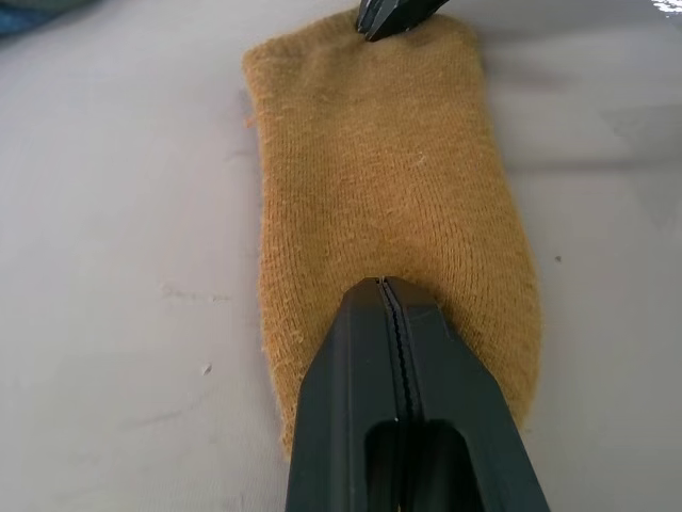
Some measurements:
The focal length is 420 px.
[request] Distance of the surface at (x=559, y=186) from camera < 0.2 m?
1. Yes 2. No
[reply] 1
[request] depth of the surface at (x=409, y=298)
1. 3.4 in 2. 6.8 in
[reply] 1
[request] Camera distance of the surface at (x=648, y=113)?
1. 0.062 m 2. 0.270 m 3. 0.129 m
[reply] 3
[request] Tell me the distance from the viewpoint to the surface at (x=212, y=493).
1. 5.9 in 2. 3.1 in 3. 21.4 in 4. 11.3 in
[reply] 2
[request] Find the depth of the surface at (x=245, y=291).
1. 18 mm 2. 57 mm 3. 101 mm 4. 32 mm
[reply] 3
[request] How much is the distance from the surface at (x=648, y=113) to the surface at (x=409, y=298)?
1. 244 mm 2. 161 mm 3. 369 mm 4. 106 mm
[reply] 4
